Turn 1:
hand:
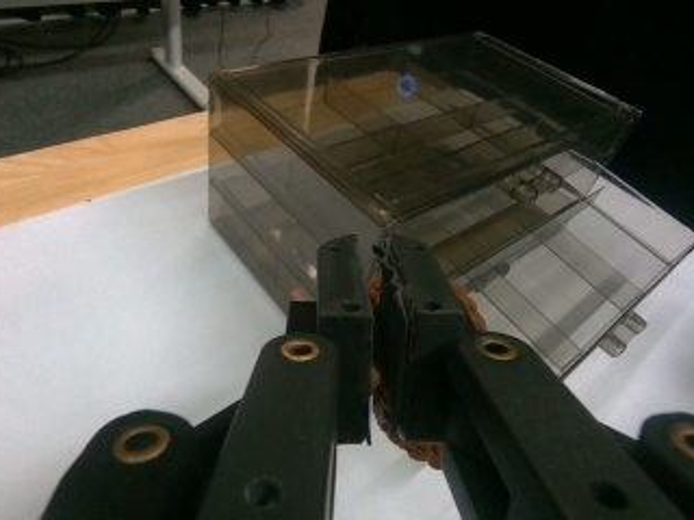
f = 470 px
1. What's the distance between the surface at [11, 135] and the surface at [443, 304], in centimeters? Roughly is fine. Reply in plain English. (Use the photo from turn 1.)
The surface at [11, 135] and the surface at [443, 304] are 157 centimeters apart.
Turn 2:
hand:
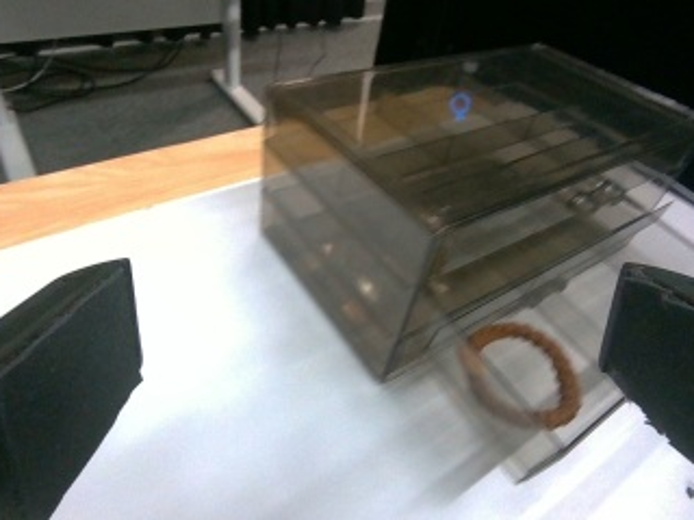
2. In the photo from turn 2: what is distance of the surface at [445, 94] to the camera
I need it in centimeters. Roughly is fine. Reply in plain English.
The picture puts the surface at [445, 94] at a depth of 30 centimeters.
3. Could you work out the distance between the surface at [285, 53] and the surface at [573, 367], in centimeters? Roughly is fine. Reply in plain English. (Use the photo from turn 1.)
The 3D distance between the surface at [285, 53] and the surface at [573, 367] comes to 199 centimeters.
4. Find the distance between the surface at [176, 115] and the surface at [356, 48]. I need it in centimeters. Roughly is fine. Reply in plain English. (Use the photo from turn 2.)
A straight line from the surface at [176, 115] to the surface at [356, 48] would be 101 centimeters long.
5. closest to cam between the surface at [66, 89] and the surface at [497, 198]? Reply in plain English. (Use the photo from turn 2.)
Measured from the camera, the closer of the surface at [66, 89] and the surface at [497, 198] is the surface at [497, 198].
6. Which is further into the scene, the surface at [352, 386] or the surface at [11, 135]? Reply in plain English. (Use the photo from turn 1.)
Between the surface at [352, 386] and the surface at [11, 135], the greater distance from the camera belongs to the surface at [11, 135].
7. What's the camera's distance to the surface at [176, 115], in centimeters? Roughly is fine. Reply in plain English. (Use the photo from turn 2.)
The distance between the lens and the surface at [176, 115] is 159 centimeters.
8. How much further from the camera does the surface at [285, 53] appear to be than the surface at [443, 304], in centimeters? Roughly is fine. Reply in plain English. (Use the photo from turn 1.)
Along the optical axis, the surface at [285, 53] lies beyond the surface at [443, 304] by 187 centimeters.
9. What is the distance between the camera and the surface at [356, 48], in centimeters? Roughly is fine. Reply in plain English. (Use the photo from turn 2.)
The depth at the surface at [356, 48] is 221 centimeters.
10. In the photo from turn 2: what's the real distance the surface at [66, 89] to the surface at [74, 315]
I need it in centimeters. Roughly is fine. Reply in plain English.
The vector from the surface at [66, 89] to the surface at [74, 315] has a length of 190 centimeters.
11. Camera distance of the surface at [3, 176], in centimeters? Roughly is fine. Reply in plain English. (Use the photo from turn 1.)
The camera is separated from the surface at [3, 176] by 32 centimeters.
